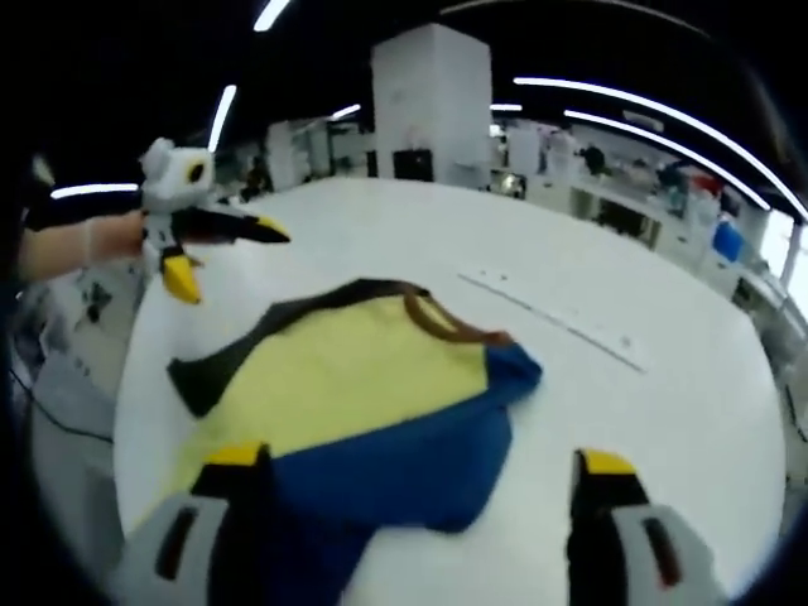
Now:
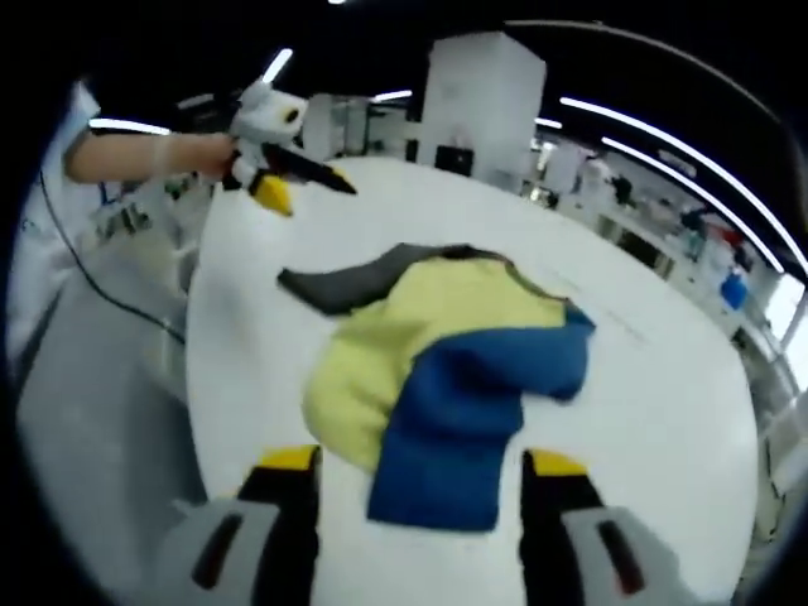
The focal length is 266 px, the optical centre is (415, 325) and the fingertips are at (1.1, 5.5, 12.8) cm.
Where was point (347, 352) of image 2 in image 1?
[191, 470]
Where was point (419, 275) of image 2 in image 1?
[274, 353]
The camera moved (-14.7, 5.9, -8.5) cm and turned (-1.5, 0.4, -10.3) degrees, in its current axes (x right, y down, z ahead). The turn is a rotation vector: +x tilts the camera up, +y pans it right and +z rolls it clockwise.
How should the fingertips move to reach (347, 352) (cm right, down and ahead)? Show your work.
Same point in image 1: (191, 470)
Lens distortion: too large to triangulate
Depth by eye ≈ 21.7 cm
Right of the camera ≈ -5.7 cm
Down from the camera ≈ 2.3 cm
Offset = (right, down, depth) − fingertips = (-5.7, 2.3, 21.7) − (1.1, 5.5, 12.8) = (-6.8, -3.2, 8.9) cm
Would the fingertips close on that exact spot? no
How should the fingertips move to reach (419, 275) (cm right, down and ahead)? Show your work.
Same point in image 1: (274, 353)
Lens distortion: too large to triangulate
Depth by eye ≈ 29.8 cm
Right of the camera = (x − centre x) × depth / focal length = (419 − 415) × 29.8 / 266 = 0.4 cm
Down from the camera = (y − centre y) × depth / focal length = (275 − 325) × 29.8 / 266 = -5.6 cm
Offset = (right, down, depth) − fingertips = (0.4, -5.6, 29.8) − (1.1, 5.5, 12.8) = (-0.7, -11.1, 17.0) cm
Would the fingertips close on that exact spot? no
